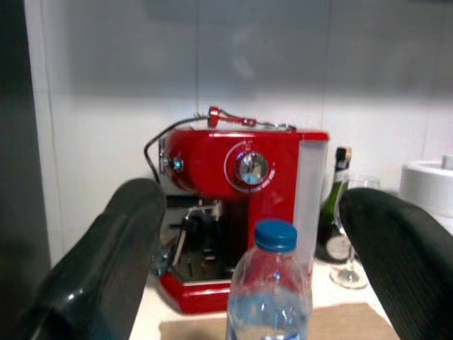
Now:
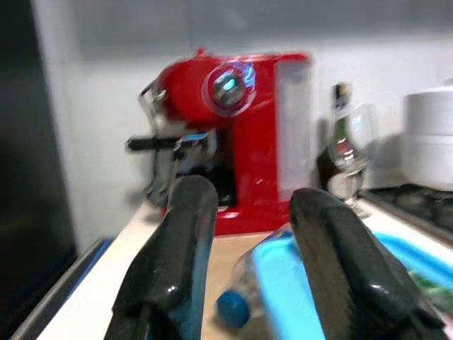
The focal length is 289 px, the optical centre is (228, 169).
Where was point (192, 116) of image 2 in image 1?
[211, 191]
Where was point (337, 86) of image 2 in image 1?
[340, 149]
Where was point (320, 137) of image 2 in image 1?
hidden
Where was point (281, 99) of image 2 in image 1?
[300, 176]
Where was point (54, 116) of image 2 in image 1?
[38, 157]
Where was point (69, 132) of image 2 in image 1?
[54, 175]
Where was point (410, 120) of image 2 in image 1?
[409, 191]
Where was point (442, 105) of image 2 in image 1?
[440, 187]
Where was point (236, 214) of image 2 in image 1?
hidden
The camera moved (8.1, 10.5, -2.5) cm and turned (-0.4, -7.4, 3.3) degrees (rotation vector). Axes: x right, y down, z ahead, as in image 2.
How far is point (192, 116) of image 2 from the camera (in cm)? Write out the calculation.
In image 1: (211, 191)
Lens distortion: small
With the camera's turn undone = (211, 191) rotated by (0.4, 7.4, -3.3) degrees = (250, 189)
Parallax in y = 189 − 116 = 73 px
Pixels from centre = 189 − 169 = 20 px
Depth = (focal length × move down − pixels from centre × move ahead) ÷ parallax = (289 × 10.5 − 20 × (-2.5)) ÷ 73 = (3034.5 − (-50)) ÷ 73 = 3084.5 ÷ 73 = 42.3 cm
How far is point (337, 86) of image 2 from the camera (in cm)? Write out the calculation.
In image 1: (340, 149)
Lens distortion: small
With the camera's turn undone = (340, 149) rotated by (0.4, 7.4, -3.3) degrees = (384, 138)
Parallax in y = 138 − 86 = 52 px
Pixels from centre = 138 − 169 = -31 px
Depth = (focal length × move down − pixels from centre × move ahead) ÷ parallax = (289 × 10.5 − (-31) × (-2.5)) ÷ 52 = (3034.5 − 77.5) ÷ 52 = 2957 ÷ 52 = 56.9 cm
